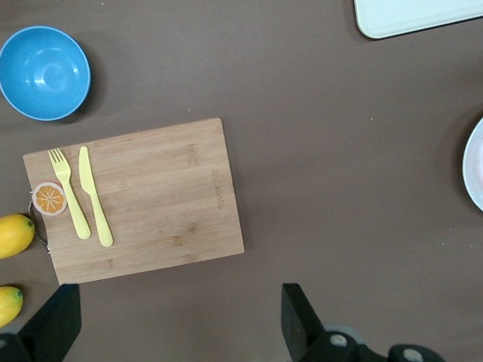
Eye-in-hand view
Work out how much the end effector should move sideways and vertically to point at the pale yellow plastic knife at (86, 171). No need to be exact. left by 0.18 metres, then up by 0.01 metres
The cutting board at (163, 179): left or right of the hand? left
Does the TCP fall short of the cutting board at (163, 179) after 0.2 metres along its heading? Reply YES or NO. YES
Suppose you drive the end effector forward by 0.9 metres. Would you still come up short of the pale yellow plastic knife at (86, 171)? Reply YES or NO. NO
